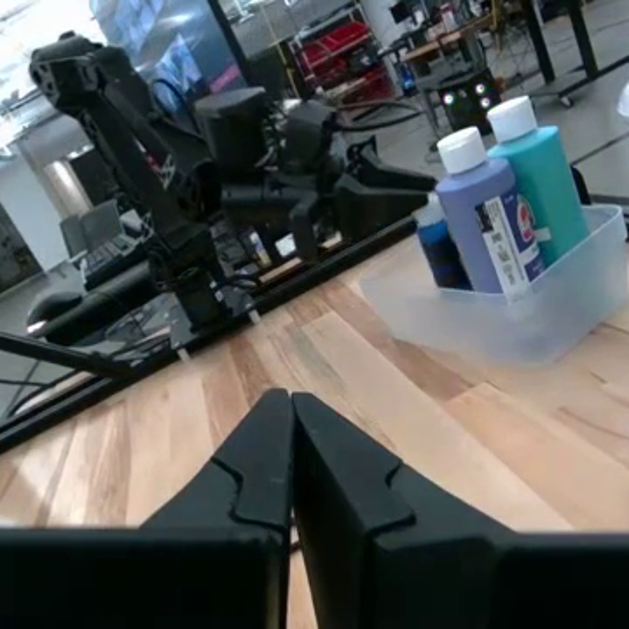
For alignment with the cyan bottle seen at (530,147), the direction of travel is right.
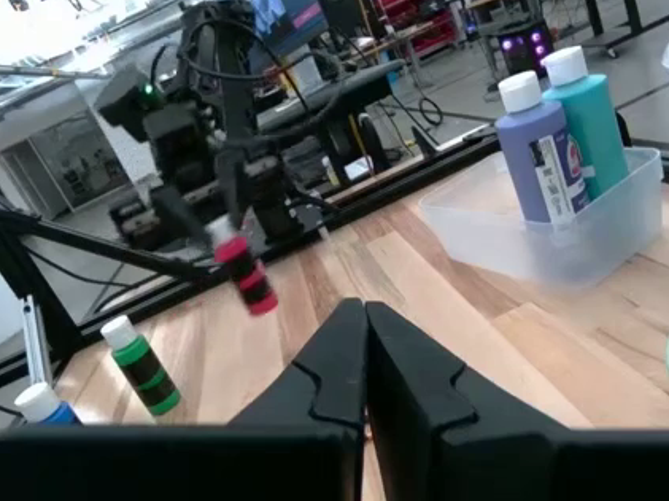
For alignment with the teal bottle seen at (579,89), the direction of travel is right.
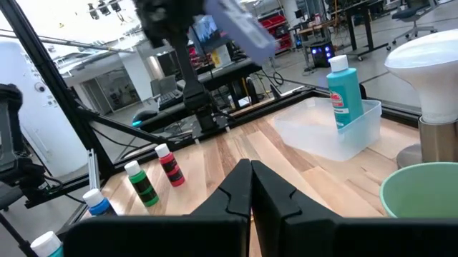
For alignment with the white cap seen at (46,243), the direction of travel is left.
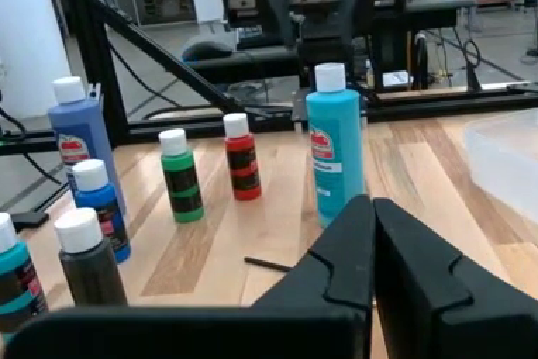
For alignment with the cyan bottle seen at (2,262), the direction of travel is left.
